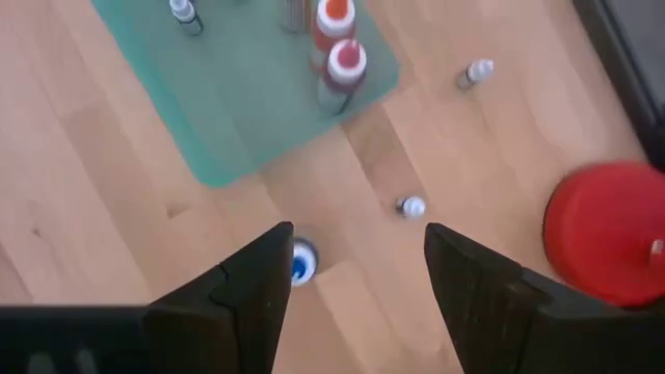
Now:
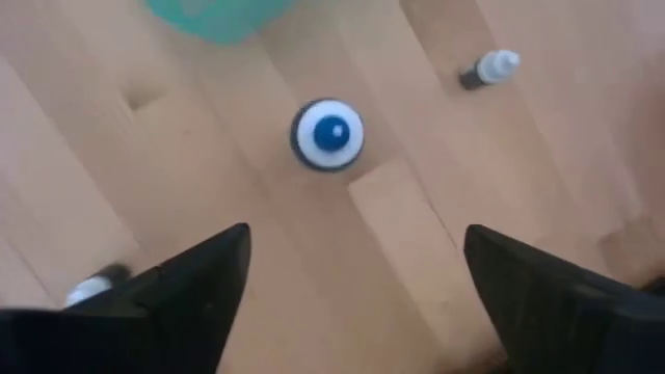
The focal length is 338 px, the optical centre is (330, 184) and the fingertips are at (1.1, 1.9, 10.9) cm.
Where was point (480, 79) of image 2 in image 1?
[405, 214]
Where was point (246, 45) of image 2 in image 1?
[250, 178]
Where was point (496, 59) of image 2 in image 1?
[412, 204]
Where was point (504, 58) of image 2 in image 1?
[416, 206]
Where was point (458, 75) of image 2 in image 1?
[395, 205]
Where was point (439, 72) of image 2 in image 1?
[381, 202]
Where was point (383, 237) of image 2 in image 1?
[338, 315]
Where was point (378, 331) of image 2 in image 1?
out of view
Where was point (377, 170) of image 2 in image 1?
[336, 266]
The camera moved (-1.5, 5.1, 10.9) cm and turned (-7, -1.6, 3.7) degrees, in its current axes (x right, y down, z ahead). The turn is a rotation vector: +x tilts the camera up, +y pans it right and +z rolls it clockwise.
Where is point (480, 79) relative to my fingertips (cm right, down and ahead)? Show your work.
Same point in image 1: (405, 214)
Lens distortion: small
With the camera's turn undone = (405, 214) rotated by (7, 1.6, -3.7) degrees = (415, 167)
Disparity in y = 167 - 79 = 88 px
Pixels from centre = 167 - 184 = -17 px
Depth = (focal length * move down - pixels from centre * move ahead) / disparity = (338 * 5.1 - (-17) * 10.9) / 88 = (1723.8 - (-185.3)) / 88 = 1909.1 / 88 = 21.7 cm
Right of the camera = (x - centre x) * depth / focal length = (480 - 330) * 21.7 / 338 = 9.6 cm
Down from the camera = (y - centre y) * depth / focal length = (79 - 184) * 21.7 / 338 = -6.7 cm
From the fingertips = (right, down, depth) - fingertips = (9.6, -6.7, 21.7) - (1.1, 1.9, 10.9) = (8.5, -8.6, 10.8) cm
Would closing now pinch that exact spot? no
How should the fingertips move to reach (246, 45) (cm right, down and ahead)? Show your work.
Same point in image 1: (250, 178)
Lens distortion: small
With the camera's turn undone = (250, 178) rotated by (7, 1.6, -3.7) degrees = (258, 142)
Disparity in y = 142 - 45 = 97 px
Pixels from centre = 142 - 184 = -42 px
Depth = (focal length * move down - pixels from centre * move ahead) / disparity = (338 * 5.1 - (-42) * 10.9) / 97 = (1723.8 - (-457.8)) / 97 = 2181.6 / 97 = 22.5 cm
Right of the camera = (x - centre x) * depth / focal length = (246 - 330) * 22.5 / 338 = -5.6 cm
Down from the camera = (y - centre y) * depth / focal length = (45 - 184) * 22.5 / 338 = -9.3 cm
From the fingertips = (right, down, depth) - fingertips = (-5.6, -9.3, 22.5) - (1.1, 1.9, 10.9) = (-6.7, -11.2, 11.6) cm
Would closing now pinch that exact spot? no
